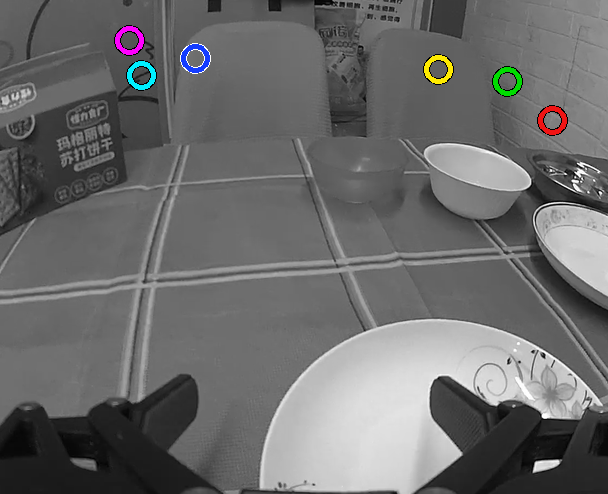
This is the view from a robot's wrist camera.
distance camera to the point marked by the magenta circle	1180 mm
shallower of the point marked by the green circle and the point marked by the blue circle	the point marked by the blue circle
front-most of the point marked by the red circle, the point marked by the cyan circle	the point marked by the red circle
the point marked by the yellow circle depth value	935 mm
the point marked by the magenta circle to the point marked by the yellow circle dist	1018 mm
